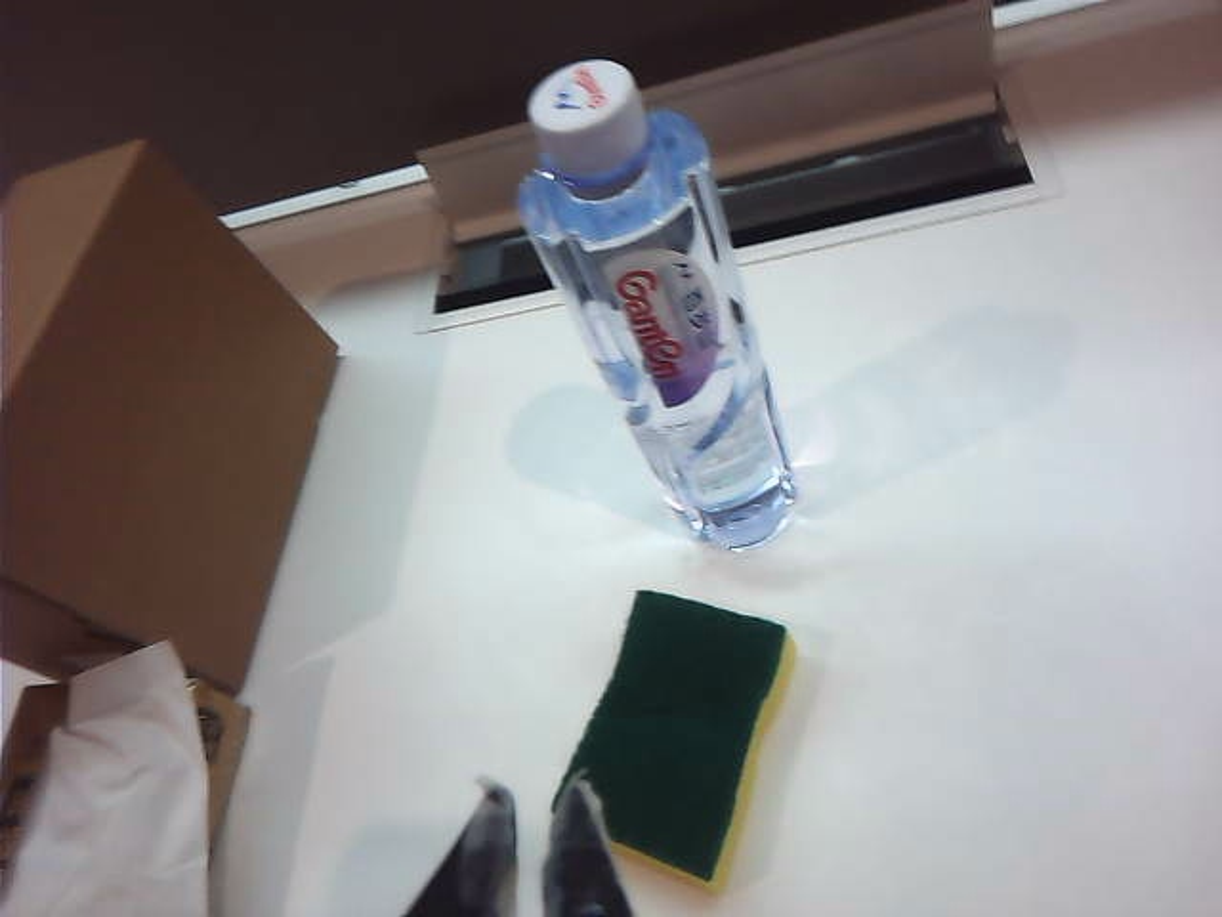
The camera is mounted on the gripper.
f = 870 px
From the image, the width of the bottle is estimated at 5.9 cm.
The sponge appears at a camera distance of 35.2 cm.
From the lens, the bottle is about 28.7 cm away.
